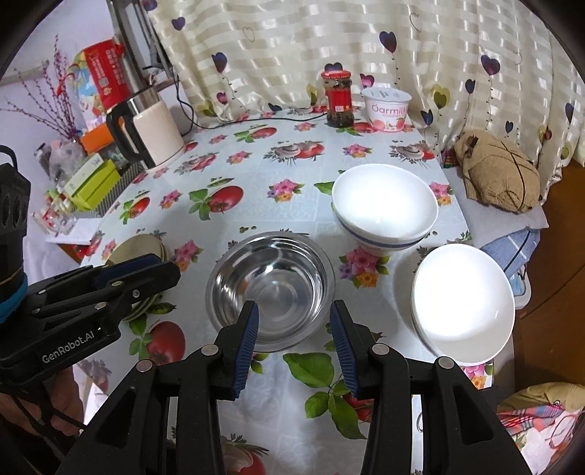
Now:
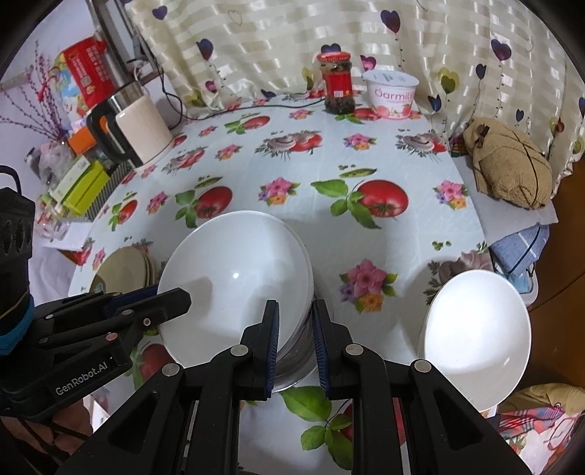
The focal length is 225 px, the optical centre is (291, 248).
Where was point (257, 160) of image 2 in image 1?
[265, 165]
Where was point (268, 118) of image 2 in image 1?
[274, 129]
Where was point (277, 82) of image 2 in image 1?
[283, 96]
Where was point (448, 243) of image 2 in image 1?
[434, 232]
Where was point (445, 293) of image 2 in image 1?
[429, 260]
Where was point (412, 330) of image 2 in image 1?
[404, 302]
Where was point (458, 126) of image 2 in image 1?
[450, 139]
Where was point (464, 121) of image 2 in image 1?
[455, 134]
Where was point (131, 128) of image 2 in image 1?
[146, 131]
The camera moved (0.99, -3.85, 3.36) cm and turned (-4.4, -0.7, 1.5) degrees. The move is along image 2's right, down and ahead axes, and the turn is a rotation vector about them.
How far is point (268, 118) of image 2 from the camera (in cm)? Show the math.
Match in image 1: (274, 129)
Lens distortion: too large to triangulate
Depth by eye ≈ 45.4 cm
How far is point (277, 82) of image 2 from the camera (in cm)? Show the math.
Match in image 1: (283, 96)
Lens distortion: too large to triangulate
Depth by eye ≈ 46.9 cm
